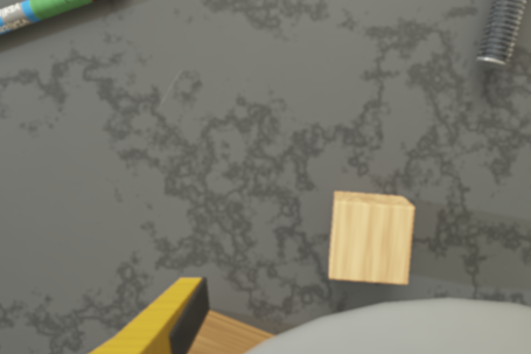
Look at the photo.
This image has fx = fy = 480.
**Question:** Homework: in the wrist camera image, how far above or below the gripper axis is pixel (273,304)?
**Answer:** 35 mm down

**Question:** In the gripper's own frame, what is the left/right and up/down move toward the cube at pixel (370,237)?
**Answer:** 5 mm left and 1 mm up

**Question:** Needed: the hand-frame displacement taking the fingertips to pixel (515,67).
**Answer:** 50 mm right, 53 mm up and 73 mm forward

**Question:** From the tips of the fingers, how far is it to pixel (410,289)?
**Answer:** 62 mm

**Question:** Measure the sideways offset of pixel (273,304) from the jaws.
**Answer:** 42 mm left

